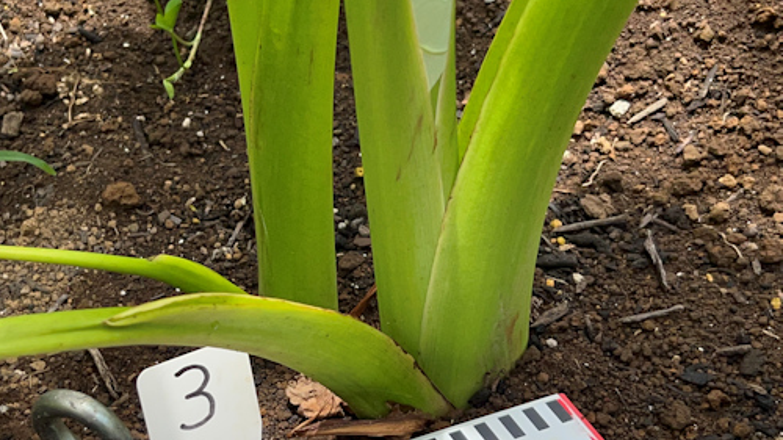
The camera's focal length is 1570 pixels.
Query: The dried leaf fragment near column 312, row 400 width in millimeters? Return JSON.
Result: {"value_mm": 13}
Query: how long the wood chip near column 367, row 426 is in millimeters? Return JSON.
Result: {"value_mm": 49}
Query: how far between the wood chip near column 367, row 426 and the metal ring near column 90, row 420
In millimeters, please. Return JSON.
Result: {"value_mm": 100}
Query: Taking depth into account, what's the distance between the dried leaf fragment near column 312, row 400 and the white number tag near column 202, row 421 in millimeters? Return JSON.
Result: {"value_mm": 54}
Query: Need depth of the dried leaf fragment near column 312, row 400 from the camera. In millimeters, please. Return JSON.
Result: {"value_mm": 584}
